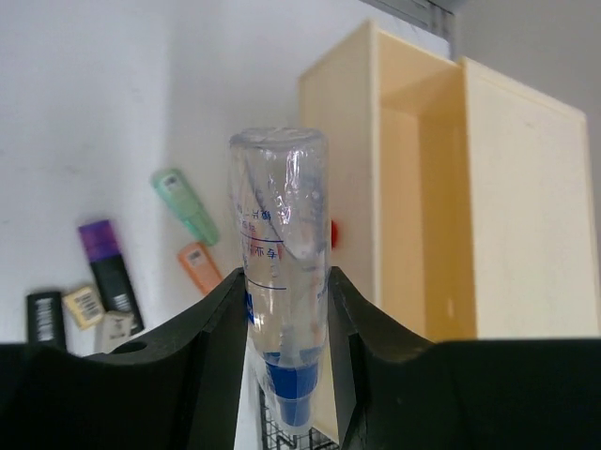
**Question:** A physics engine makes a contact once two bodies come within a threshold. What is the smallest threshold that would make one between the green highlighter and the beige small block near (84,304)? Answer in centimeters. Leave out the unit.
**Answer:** 9.5

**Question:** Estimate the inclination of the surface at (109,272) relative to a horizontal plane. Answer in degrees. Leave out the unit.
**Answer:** 3

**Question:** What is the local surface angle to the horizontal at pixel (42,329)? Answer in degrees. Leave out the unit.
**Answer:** 9

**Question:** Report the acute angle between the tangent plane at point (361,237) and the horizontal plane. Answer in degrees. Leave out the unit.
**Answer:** 87

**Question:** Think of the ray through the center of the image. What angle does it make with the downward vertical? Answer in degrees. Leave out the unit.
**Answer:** 32

